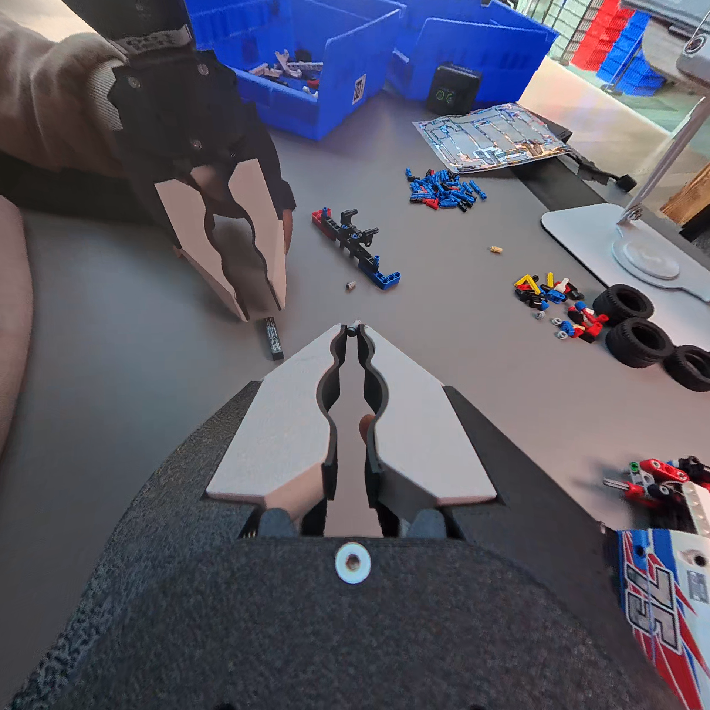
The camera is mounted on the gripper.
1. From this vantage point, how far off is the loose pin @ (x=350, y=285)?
about 27.0 cm
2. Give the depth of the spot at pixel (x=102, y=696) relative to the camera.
about 3.7 cm
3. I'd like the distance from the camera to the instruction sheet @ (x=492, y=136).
about 45.5 cm
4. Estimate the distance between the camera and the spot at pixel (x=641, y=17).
about 315.1 cm
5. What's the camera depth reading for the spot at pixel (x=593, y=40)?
about 354.9 cm
